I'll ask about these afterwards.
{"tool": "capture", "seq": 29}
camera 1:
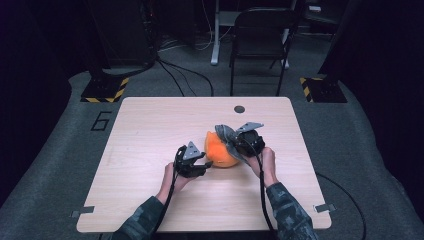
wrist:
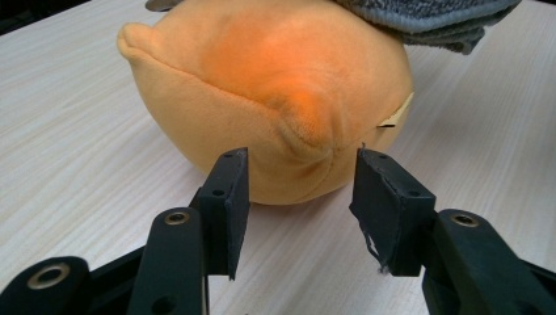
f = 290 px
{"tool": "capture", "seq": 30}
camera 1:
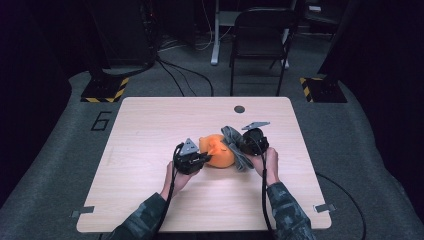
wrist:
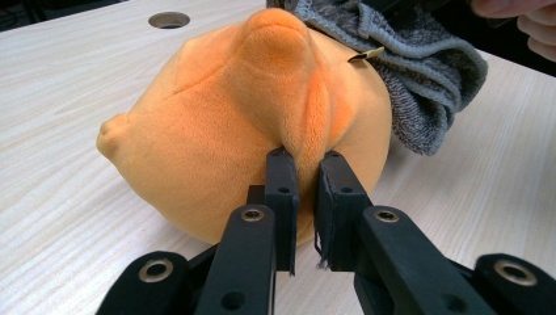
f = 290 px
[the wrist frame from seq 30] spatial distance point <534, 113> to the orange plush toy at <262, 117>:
32.5 centimeters
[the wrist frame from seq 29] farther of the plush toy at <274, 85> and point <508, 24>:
point <508, 24>
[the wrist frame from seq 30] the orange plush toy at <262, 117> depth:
9.6 centimeters
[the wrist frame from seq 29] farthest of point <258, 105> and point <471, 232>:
point <258, 105>
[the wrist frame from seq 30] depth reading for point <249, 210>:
7.3 centimeters
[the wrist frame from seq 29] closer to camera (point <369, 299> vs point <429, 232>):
point <429, 232>
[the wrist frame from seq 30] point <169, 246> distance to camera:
16.5 centimeters
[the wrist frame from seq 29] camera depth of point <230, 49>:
12.3 centimeters
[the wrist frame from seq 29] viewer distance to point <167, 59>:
11.9 centimeters
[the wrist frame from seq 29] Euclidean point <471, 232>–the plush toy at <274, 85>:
8.1 centimeters
